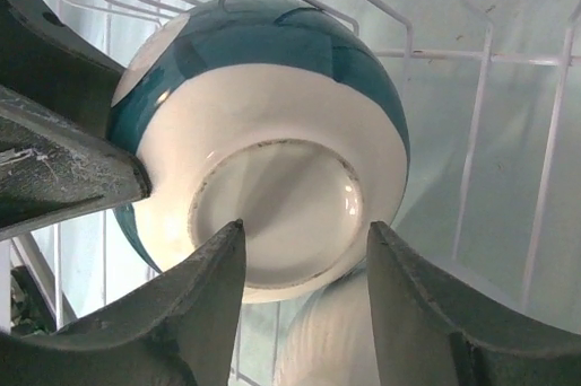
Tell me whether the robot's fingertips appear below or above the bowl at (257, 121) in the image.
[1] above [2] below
[2]
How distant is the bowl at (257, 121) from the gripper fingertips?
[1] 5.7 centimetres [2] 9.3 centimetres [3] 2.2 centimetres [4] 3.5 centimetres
[4]
